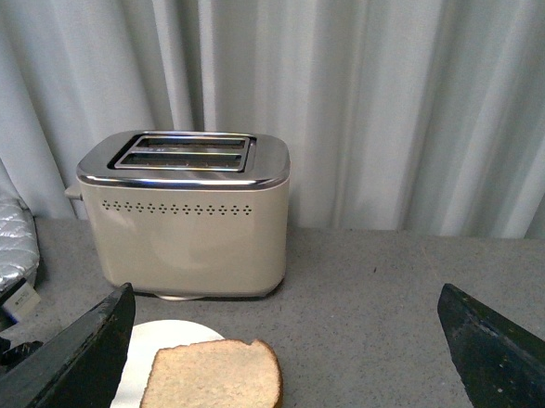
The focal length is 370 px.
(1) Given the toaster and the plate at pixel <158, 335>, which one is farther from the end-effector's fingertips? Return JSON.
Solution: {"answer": "plate"}
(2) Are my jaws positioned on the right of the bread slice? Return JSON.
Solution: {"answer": true}
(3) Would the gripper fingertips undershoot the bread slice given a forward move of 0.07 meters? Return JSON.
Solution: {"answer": true}
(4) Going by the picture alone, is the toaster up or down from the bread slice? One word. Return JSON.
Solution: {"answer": "up"}
